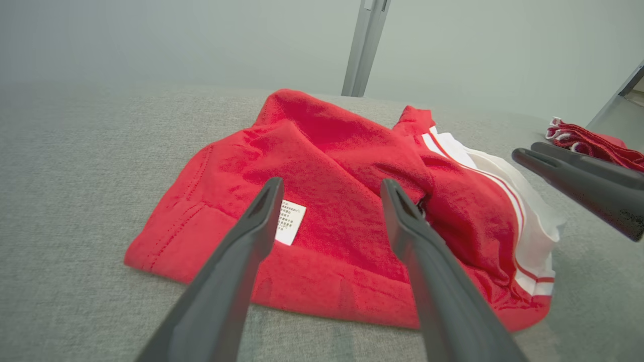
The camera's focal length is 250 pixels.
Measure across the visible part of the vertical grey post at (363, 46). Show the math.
Actual span ≈ 6.9 cm
Edges: (352, 43), (376, 50)
Span in pixels = √((376 − 352)² + (50 − 43)²) = 25 px
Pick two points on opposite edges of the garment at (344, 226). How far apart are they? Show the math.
Actual span ≈ 13.9 cm
Edges: (332, 317), (360, 116)
Span in pixels = √((360 − 332)² + (317 − 116)²) = 203 px
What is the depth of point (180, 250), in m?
0.146
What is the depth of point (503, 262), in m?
0.163
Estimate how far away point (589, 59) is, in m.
0.762
